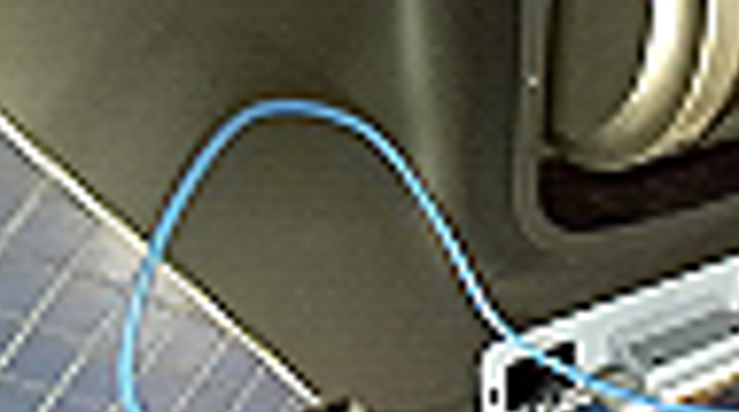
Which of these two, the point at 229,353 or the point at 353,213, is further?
the point at 229,353

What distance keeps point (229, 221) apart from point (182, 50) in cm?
6.1

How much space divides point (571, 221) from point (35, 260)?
0.438 meters

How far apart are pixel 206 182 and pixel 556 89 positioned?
0.418 feet

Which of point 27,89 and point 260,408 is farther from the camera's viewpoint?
point 260,408

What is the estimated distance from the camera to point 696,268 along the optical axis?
1.166 ft

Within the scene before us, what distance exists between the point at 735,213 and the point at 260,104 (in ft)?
0.756

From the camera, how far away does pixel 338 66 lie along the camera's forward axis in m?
0.248

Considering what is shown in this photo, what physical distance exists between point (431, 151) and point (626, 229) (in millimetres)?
95

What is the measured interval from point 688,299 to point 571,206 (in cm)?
10.9

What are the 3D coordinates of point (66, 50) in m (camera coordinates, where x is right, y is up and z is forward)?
(-0.090, 0.047, 0.215)

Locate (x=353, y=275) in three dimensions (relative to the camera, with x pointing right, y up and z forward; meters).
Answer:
(-0.006, -0.027, 0.279)

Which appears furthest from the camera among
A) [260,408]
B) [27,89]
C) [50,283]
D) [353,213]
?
[260,408]

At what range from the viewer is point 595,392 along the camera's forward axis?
1.098 ft

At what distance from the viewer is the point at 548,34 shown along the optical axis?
9.46 inches

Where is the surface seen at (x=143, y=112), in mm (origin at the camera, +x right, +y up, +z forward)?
(-71, 30, 229)

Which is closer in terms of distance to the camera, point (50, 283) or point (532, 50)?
point (532, 50)

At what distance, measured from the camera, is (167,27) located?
0.224 meters

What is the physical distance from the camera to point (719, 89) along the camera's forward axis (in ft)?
0.663

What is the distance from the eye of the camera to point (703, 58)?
0.193 m

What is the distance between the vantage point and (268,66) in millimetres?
239

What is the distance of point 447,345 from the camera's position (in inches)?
12.16

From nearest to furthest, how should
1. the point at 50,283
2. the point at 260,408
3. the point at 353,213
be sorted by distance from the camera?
the point at 353,213, the point at 50,283, the point at 260,408
